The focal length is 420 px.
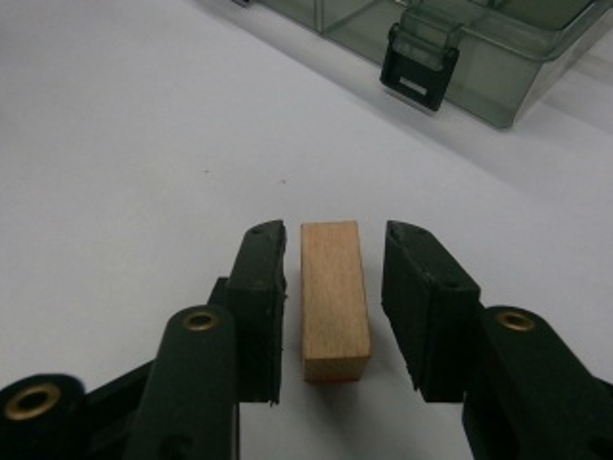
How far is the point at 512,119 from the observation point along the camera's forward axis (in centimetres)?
15.3

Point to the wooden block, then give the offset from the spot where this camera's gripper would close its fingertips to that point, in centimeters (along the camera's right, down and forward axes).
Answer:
(332, 299), offset (-0.1, 0.8, -1.6)

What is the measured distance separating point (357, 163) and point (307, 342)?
0.080 meters

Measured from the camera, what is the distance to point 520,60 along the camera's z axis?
0.438ft

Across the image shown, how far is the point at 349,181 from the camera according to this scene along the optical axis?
14.8cm

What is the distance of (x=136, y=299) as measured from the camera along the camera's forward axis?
12.4 centimetres

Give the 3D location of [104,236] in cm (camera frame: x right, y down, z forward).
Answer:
(-6.7, 0.2, 13.7)

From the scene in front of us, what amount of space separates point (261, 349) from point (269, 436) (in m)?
0.045

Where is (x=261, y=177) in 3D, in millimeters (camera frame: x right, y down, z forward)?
(-16, -19, 150)

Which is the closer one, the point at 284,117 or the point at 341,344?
the point at 341,344

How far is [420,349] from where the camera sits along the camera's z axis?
0.238 ft

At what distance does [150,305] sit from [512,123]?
0.463ft

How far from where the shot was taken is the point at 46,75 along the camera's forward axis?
7.31 inches

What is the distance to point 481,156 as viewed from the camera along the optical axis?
153mm

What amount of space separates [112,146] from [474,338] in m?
0.147

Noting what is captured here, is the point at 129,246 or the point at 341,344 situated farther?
the point at 129,246

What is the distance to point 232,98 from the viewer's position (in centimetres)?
17.4

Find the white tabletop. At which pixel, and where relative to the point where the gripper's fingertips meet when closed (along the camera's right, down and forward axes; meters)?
(69, 161), offset (-0.097, -0.034, 0.044)

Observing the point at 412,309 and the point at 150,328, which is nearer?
the point at 412,309
